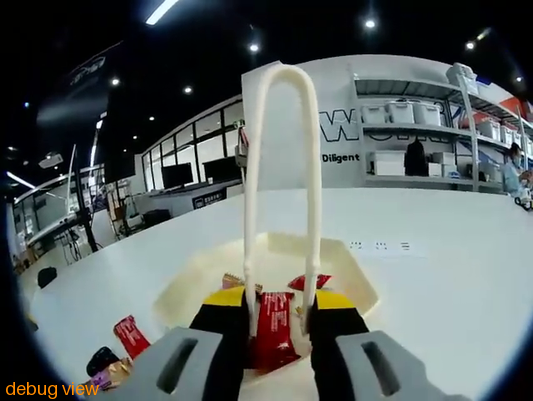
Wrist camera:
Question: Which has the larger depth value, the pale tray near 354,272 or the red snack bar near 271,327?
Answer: pale tray

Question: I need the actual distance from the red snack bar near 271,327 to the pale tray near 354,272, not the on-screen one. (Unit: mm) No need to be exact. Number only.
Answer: 96

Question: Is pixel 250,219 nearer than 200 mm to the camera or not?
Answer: yes

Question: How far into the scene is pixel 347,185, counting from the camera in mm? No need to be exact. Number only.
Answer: 2286

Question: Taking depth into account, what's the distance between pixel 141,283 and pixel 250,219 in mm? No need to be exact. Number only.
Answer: 261

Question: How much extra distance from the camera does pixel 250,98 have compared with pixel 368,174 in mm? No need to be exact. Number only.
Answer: 642

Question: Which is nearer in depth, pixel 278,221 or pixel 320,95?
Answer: pixel 278,221

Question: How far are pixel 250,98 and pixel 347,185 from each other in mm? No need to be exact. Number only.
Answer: 1941

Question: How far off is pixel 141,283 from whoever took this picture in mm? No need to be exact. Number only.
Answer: 196

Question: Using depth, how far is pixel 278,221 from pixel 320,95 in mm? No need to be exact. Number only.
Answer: 2393

